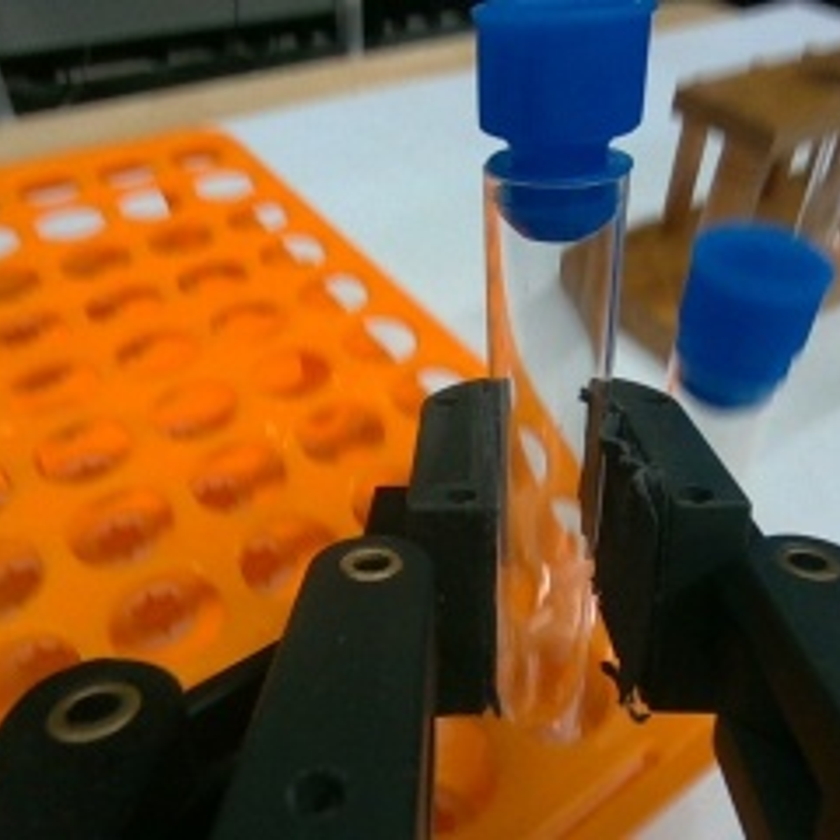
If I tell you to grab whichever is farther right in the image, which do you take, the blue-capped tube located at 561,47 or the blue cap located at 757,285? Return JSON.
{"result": "the blue cap"}
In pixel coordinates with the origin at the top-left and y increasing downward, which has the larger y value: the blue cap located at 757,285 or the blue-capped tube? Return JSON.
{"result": "the blue cap"}
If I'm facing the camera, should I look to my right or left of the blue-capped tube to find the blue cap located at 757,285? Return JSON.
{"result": "left"}
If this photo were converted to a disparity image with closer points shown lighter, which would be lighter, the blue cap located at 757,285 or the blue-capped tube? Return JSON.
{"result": "the blue-capped tube"}
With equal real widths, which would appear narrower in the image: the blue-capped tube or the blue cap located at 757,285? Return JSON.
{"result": "the blue cap"}
